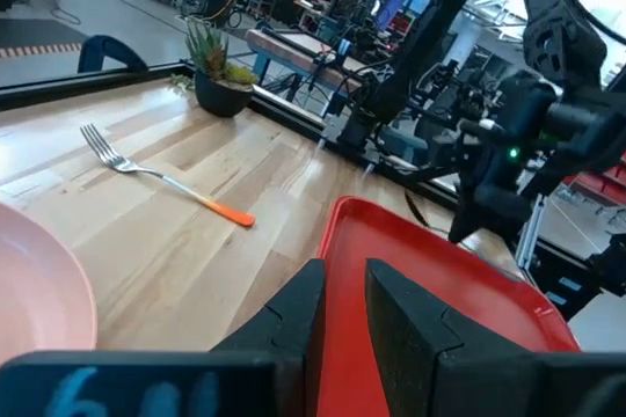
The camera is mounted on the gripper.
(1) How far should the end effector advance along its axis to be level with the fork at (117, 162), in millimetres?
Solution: Around 304 millimetres forward.
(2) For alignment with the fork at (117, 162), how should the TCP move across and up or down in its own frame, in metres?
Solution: The sideways and vertical offset from the gripper's axis to the fork at (117, 162) is 0.226 metres to the left and 0.033 metres down.
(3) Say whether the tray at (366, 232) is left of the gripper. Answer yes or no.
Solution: No.
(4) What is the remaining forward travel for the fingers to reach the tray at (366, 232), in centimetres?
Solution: Roughly 38.8 centimetres.
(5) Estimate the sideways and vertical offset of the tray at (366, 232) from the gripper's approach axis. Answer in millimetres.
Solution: Aligning the claw with the tray at (366, 232) in the tool frame takes 61 millimetres to the right and 150 millimetres down.
